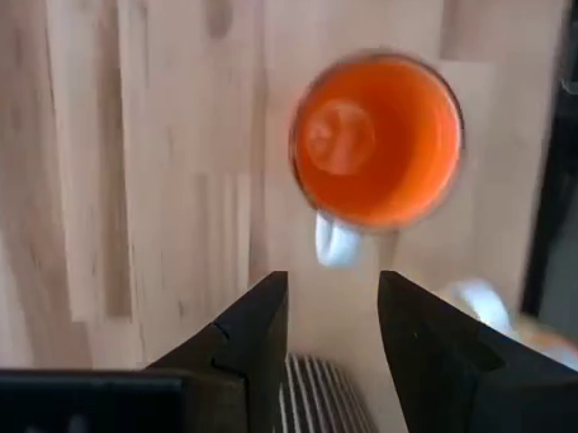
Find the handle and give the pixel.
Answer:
[333, 241]

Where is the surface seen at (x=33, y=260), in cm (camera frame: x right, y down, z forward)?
(-18.3, 3.1, 29.8)

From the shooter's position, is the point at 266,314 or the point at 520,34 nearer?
the point at 266,314

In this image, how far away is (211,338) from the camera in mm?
68

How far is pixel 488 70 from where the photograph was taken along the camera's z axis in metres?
0.297

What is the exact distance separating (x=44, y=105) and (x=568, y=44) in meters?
0.375

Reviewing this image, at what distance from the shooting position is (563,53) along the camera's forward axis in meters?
0.299

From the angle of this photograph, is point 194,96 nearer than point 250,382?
No

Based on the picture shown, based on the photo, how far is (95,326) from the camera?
1.026 feet

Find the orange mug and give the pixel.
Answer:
(377, 142)

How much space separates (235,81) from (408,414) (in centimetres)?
24.8

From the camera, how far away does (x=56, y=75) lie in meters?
0.273

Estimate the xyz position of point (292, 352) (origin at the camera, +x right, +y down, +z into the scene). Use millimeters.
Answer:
(3, 111, 333)

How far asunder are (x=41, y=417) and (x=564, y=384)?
51 mm

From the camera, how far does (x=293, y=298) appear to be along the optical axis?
0.323 m

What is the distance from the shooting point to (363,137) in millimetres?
272

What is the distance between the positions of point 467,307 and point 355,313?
96 millimetres

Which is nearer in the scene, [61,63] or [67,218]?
[61,63]

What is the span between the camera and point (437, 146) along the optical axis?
0.704ft
